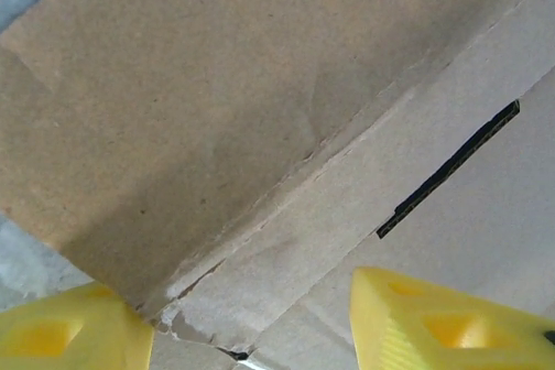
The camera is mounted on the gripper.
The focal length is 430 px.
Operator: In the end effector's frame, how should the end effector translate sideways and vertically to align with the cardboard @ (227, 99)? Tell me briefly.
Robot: Go 0.4 cm left and 4.2 cm up.
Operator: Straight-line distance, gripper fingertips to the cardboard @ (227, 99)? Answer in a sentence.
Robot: The distance separating the cardboard @ (227, 99) from the fingertips is 4.2 cm.
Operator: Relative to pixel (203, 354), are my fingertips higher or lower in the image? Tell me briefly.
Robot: In the image, the fingertips appear higher than pixel (203, 354).
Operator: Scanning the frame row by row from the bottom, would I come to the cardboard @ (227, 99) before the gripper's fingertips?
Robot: No.
